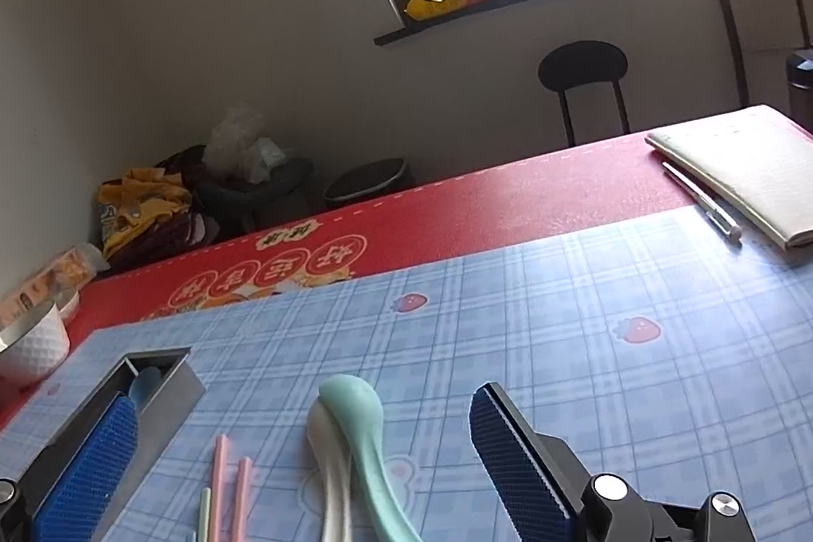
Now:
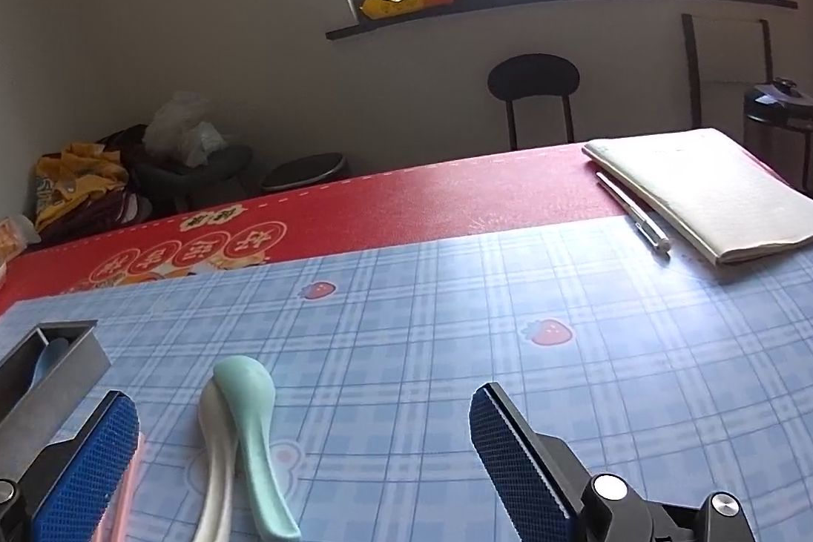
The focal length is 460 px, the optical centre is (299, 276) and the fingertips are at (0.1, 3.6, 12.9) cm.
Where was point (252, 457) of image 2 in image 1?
[369, 475]
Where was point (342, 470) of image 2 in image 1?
[457, 480]
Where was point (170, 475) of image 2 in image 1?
[283, 498]
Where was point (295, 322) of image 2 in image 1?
[392, 336]
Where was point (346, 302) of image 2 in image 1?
[439, 312]
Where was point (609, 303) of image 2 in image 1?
[691, 296]
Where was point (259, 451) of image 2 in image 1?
[375, 469]
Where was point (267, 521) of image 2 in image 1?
[392, 537]
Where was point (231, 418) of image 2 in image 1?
[343, 437]
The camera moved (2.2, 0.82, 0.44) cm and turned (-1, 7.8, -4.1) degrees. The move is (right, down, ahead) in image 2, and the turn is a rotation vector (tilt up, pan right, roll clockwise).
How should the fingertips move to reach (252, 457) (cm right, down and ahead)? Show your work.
Same point in image 1: (369, 475)
Lens distortion: too large to triangulate
Estimated depth ≈ 21.6 cm
Right of the camera ≈ -2.3 cm
Down from the camera ≈ 9.1 cm
From the fingertips = (right, down, depth) - fingertips = (-2.3, 9.1, 21.6) - (0.1, 3.6, 12.9) = (-2.4, 5.5, 8.7) cm
If I closed now, would that point be between the fingertips? no
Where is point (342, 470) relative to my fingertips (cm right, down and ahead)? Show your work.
Same point in image 1: (457, 480)
Lens distortion: too large to triangulate
Estimated depth ≈ 20.7 cm
Right of the camera ≈ 2.1 cm
Down from the camera ≈ 9.4 cm
From the fingertips = (right, down, depth) - fingertips = (2.1, 9.4, 20.7) - (0.1, 3.6, 12.9) = (2.0, 5.8, 7.8) cm
If I closed now, would that point be between the fingertips? no
